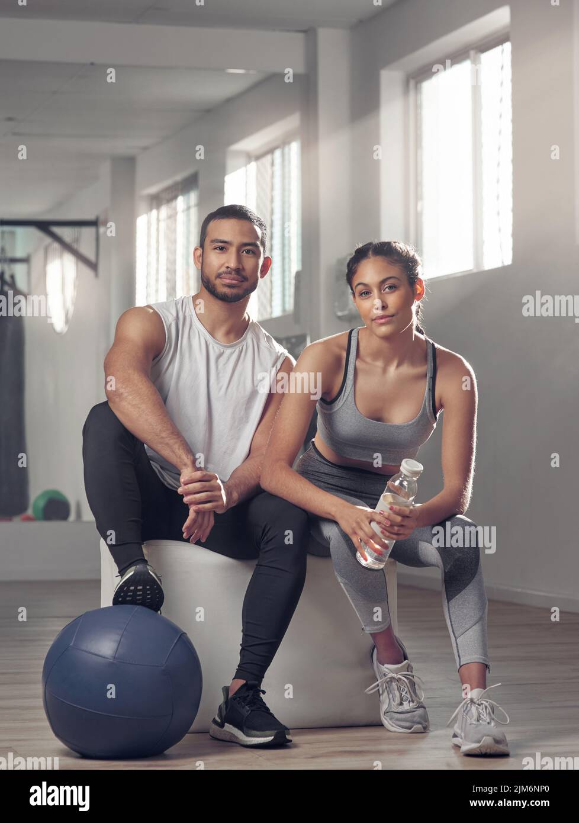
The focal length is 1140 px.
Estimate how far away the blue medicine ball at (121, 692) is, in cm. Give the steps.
Endpoints: (41, 682), (202, 682)
Actual size ≈ 28.0 cm
Size in the image = 202 - 41 = 161 px
Distance = focal length · actual size / size in the image = 1140 · 28.0 / 161 = 198.3 cm
